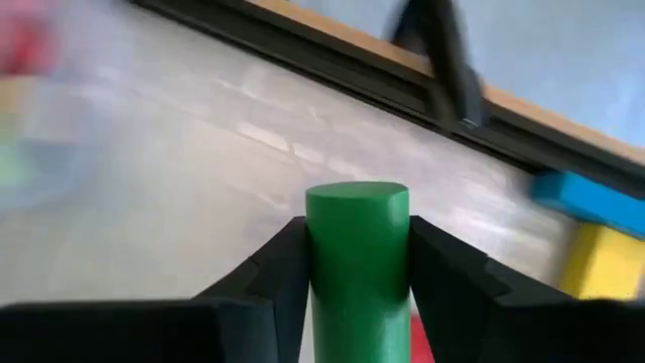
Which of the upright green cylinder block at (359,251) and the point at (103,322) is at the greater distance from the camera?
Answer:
upright green cylinder block at (359,251)
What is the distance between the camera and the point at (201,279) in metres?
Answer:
0.185
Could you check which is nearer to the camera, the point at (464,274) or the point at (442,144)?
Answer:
point at (464,274)
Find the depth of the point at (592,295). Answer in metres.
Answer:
0.168
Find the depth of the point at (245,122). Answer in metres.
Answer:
0.189
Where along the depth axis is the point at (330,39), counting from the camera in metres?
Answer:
0.175
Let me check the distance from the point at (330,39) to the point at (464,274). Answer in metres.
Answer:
0.146
